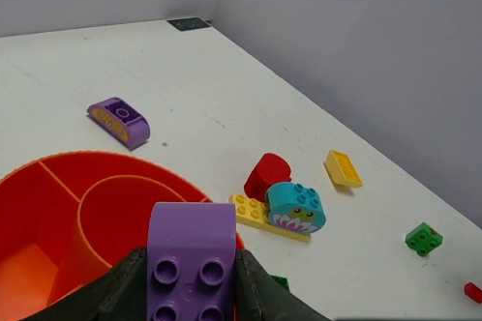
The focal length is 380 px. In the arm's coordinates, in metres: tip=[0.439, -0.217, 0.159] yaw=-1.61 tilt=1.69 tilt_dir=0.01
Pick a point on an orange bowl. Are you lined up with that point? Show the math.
Orange bowl: at (0, 210)
Going straight down, the gripper lands at: (192, 256)
Gap right in the image ≈ -0.087 m
Gap up in the image ≈ 0.050 m
Image right, in the arm's axes = (cos(yaw), sin(yaw)) = (cos(-1.61), sin(-1.61)) = (-0.039, -0.999)
Image up, in the arm's axes = (-sin(yaw), cos(yaw)) = (0.999, -0.039)
Move = gap right × image right + gap up × image up = -0.087 × (-0.039, -0.999) + 0.050 × (0.999, -0.039) = (0.053, 0.085) m
Goal = tip + move = (0.439, -0.217) + (0.053, 0.085) = (0.492, -0.132) m
Distance to move = √(0.053² + 0.085²) = 0.100 m
Lined up (within 0.02 m)? 0.100 ≥ 0.02, so no
